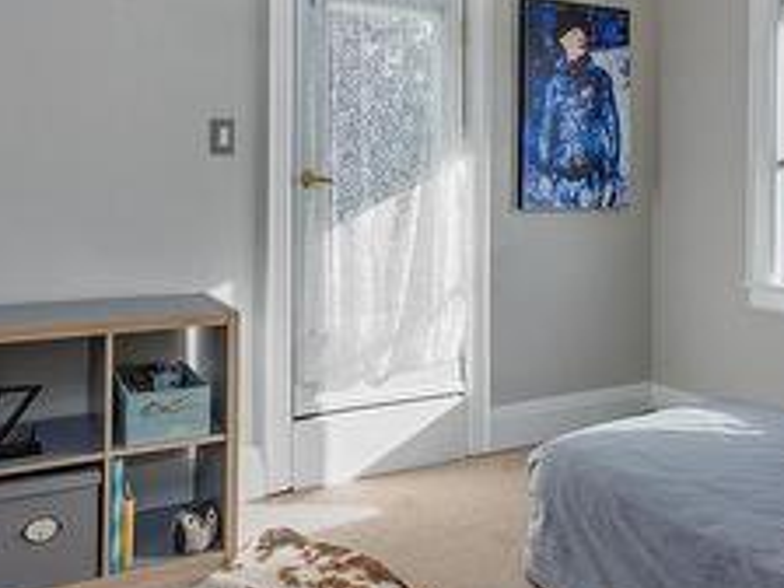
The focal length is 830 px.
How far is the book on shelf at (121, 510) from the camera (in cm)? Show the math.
Opposite edges: (123, 462), (119, 574)
True size: about 32.5 cm
Size in the image = sqrt((123 - 119)^2 + (574 - 462)^2) = 112 px
Distance = focal length * true size / size in the image = 830 * 32.5 / 112 = 240.8 cm
